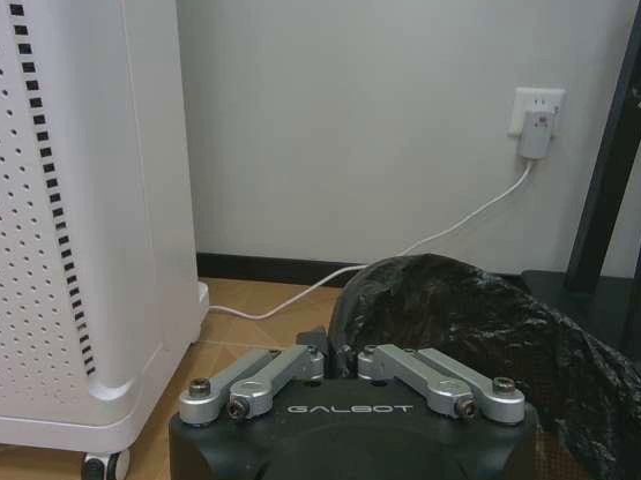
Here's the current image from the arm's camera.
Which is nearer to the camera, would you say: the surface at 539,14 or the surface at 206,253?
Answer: surface at 539,14
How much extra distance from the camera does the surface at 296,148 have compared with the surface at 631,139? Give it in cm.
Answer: 19.1
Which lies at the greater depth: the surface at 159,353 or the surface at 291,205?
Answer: surface at 291,205
